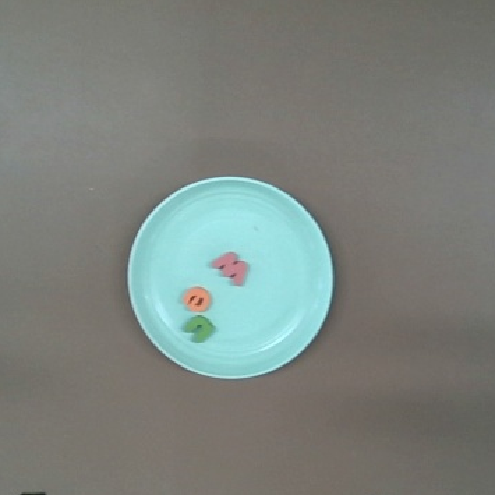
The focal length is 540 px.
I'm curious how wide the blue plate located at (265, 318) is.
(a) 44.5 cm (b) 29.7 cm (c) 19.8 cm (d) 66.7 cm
c
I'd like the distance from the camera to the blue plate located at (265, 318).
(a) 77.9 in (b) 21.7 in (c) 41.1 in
b
